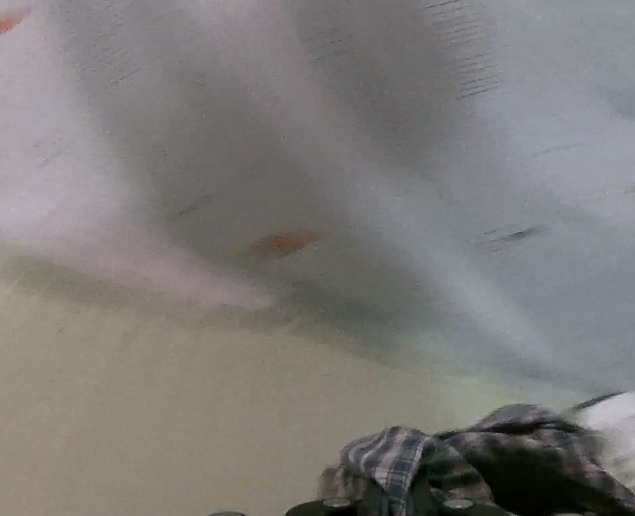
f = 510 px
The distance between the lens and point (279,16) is 416 millimeters.
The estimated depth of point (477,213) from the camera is 523 millimeters.
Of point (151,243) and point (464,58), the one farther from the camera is point (151,243).
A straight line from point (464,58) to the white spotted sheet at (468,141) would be 85 millimeters long.
